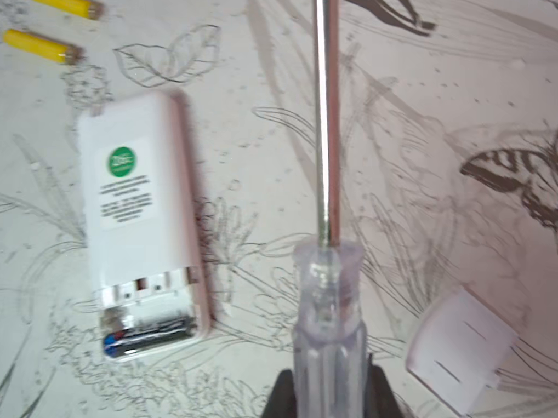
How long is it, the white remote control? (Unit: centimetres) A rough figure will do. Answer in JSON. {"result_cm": 12}
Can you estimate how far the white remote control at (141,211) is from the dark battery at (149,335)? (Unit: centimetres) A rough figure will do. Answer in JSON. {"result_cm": 6}
